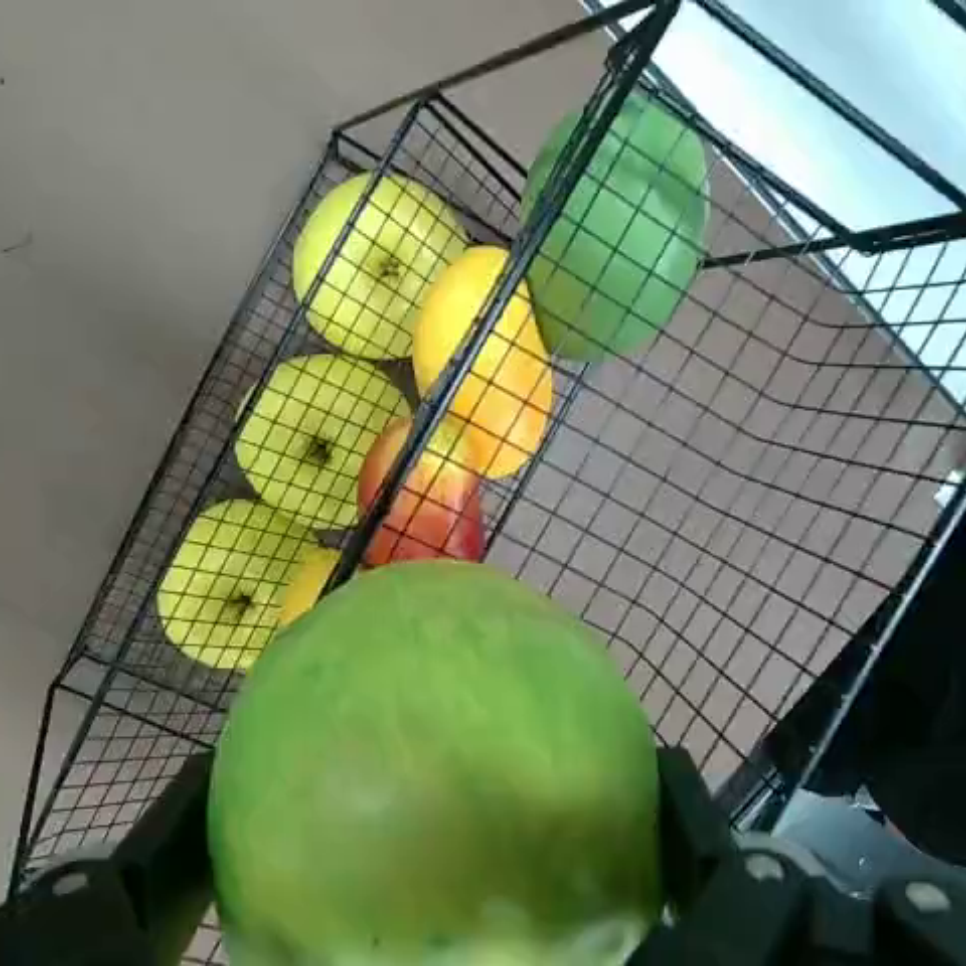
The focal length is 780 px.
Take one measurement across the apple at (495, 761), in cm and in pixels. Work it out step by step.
True size ~ 7.2 cm
Opposite edges: (214, 761), (657, 761)
Apparent size = 657 - 214 = 443 px
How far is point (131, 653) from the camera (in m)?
0.561
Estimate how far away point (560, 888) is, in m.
0.110
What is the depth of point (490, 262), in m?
0.348
